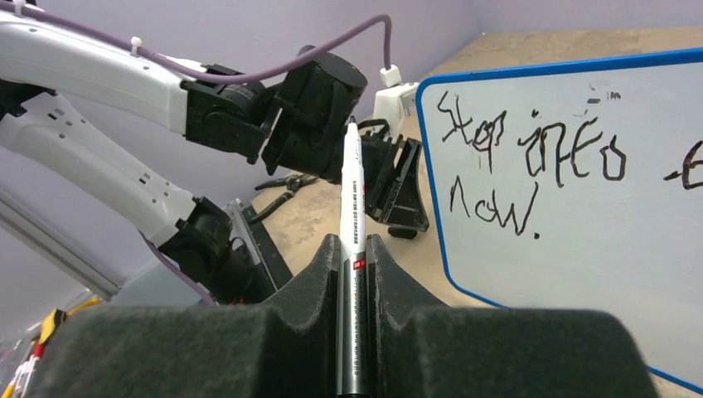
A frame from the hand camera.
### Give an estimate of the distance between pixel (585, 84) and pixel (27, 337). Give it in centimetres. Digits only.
100.4

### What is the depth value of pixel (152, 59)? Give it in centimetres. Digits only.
33.0

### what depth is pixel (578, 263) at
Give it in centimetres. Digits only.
25.0

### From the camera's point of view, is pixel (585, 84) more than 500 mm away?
No.

